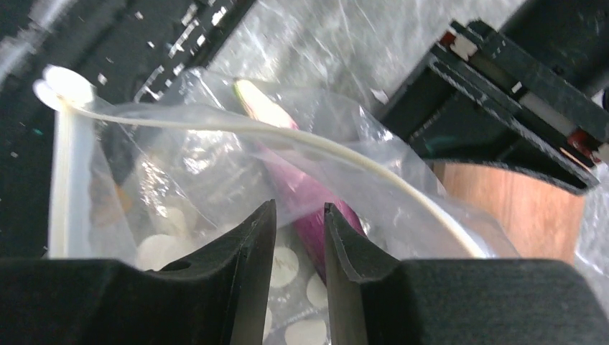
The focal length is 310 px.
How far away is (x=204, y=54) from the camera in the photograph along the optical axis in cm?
19.2

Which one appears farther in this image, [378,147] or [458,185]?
[458,185]

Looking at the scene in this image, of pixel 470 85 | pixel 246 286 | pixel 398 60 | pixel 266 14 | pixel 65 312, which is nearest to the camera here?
pixel 65 312

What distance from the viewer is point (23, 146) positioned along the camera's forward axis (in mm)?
162

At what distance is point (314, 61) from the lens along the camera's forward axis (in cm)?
22.0

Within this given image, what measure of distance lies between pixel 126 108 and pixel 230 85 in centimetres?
6.2

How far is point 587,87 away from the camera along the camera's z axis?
139mm

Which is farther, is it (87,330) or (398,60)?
(398,60)

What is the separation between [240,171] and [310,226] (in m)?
0.057

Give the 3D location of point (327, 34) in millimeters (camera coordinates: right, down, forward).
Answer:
(13, -97, 221)

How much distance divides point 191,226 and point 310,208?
7.7 cm

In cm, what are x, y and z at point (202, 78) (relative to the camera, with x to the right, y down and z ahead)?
(-6.7, -5.7, 19.4)

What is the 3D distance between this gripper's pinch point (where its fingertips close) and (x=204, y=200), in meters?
0.078

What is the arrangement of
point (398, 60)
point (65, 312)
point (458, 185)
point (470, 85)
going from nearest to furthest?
point (65, 312)
point (470, 85)
point (398, 60)
point (458, 185)

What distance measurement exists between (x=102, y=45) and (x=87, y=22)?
1.3 centimetres

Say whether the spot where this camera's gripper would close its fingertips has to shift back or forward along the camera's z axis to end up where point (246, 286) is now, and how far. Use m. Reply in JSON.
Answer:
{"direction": "back", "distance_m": 0.063}

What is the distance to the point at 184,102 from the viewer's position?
0.191 m

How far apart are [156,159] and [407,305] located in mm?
185

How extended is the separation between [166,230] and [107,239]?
0.105 feet

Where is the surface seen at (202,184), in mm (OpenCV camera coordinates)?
(-68, 8, 196)

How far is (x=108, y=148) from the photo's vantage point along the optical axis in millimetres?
177

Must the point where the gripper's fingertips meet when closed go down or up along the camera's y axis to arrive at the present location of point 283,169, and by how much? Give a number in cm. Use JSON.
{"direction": "up", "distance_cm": 2.0}

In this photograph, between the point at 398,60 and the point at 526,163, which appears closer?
the point at 526,163

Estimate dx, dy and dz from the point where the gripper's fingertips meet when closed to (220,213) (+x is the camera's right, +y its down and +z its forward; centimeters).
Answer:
(-5.3, 0.9, 5.2)

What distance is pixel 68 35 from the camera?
0.535 feet

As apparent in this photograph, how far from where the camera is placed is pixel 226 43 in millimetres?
196

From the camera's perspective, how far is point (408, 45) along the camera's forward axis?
249mm
